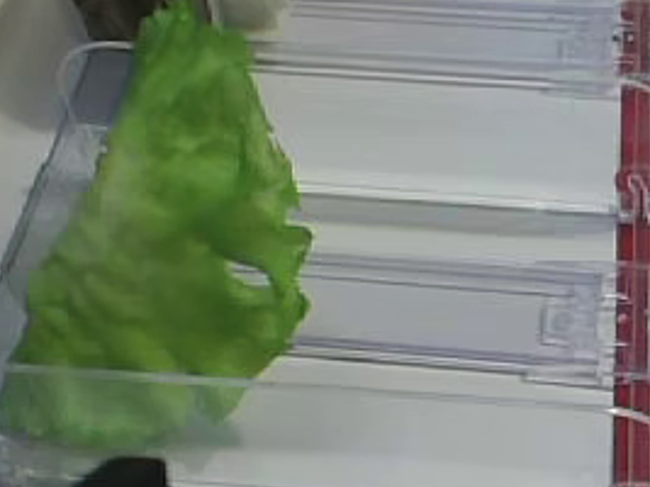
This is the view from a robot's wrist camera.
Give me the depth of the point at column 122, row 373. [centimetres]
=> 30.3 cm
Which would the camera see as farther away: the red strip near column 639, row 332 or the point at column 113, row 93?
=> The point at column 113, row 93
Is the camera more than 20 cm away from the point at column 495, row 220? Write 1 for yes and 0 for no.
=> 1
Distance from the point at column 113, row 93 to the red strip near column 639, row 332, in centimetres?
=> 19.1 cm
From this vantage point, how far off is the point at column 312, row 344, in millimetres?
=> 336 mm
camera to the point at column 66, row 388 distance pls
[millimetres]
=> 309 mm
